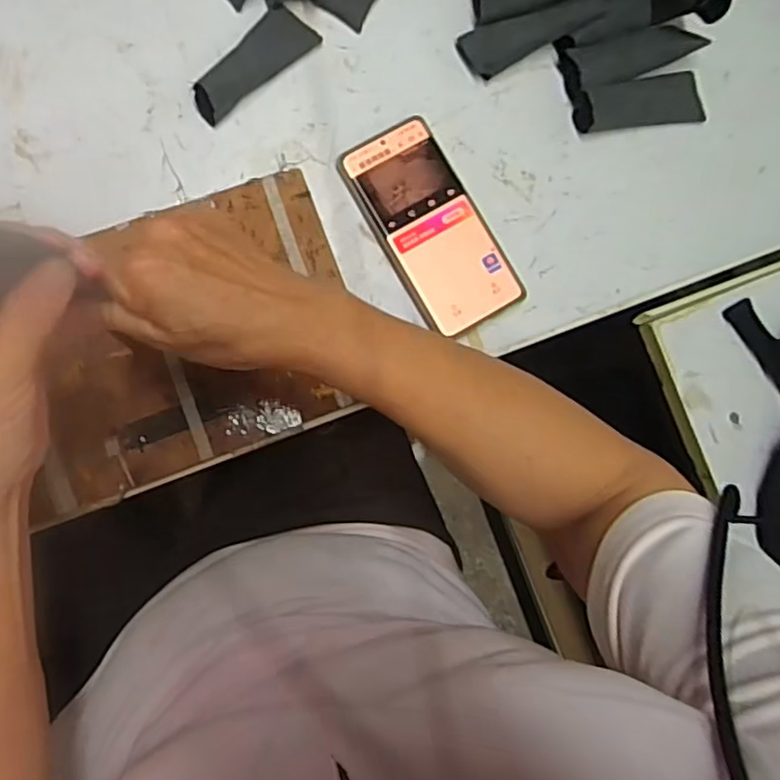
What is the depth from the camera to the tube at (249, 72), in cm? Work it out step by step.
Opposite edges: (195, 105), (302, 21)
Actual size across the view ≈ 9.8 cm
Size in the image = √((302 - 195)² + (105 - 21)²) = 136 px
Focal length ≈ 640 px
Distance from the camera = focal length · actual size / size in the image = 640 · 9.8 / 136 = 46.1 cm
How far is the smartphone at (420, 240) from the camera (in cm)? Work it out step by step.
Opposite edges: (375, 136), (483, 321)
Actual size across the view ≈ 15.9 cm
Size in the image = √((483 - 375)² + (321 - 136)²) = 214 px
Distance from the camera = focal length · actual size / size in the image = 640 · 15.9 / 214 = 47.6 cm
